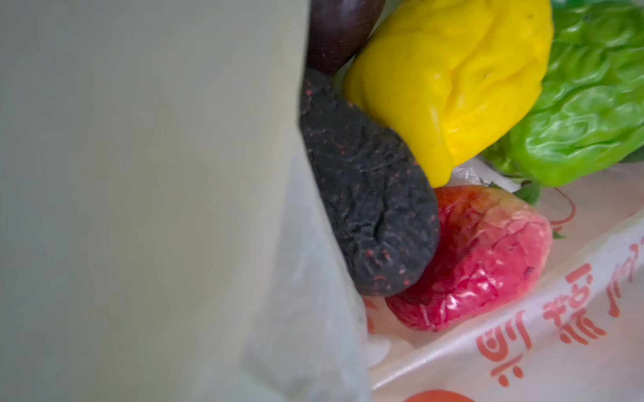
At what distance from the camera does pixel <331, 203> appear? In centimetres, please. About 9.0 cm from the camera.
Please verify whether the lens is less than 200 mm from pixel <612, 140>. yes
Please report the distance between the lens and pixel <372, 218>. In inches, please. That's 3.6 in.
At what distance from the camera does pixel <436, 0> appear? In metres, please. 0.103 m, roughly.
